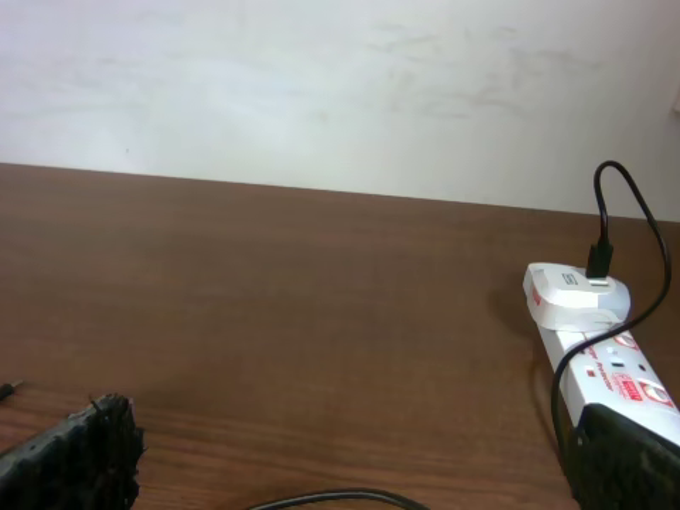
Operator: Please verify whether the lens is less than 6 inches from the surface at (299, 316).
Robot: No.
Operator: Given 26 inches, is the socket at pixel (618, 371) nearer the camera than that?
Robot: Yes.
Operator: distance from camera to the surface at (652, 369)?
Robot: About 14 inches.
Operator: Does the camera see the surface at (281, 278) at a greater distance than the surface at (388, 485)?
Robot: Yes.
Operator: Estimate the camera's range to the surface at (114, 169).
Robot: I'd say 26 inches.
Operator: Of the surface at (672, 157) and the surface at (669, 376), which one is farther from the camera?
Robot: My answer is the surface at (672, 157).
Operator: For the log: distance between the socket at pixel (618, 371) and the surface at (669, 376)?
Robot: Somewhere around 3 inches.
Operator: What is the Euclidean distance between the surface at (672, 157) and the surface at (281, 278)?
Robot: Straight line: 20 inches.
